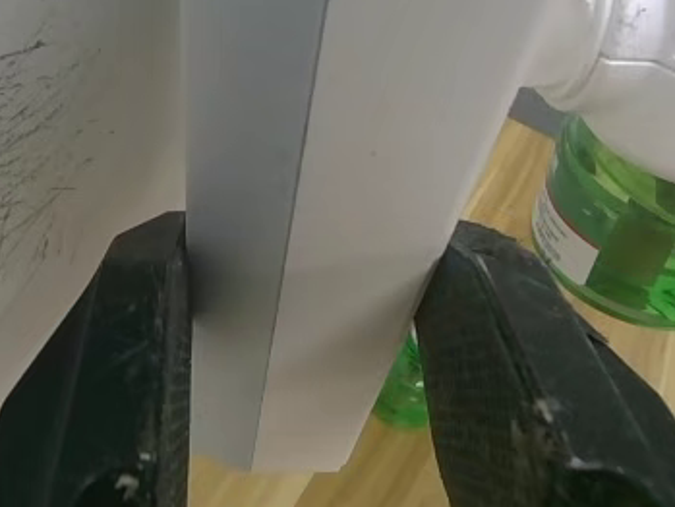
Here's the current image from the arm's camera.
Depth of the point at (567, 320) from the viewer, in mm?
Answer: 73 mm
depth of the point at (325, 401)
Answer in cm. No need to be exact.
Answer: 11 cm
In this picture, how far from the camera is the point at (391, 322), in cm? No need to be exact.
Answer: 9 cm
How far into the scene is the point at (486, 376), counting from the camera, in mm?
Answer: 74 mm
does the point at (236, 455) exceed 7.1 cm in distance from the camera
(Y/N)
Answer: Y
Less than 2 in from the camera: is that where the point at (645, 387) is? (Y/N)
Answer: N
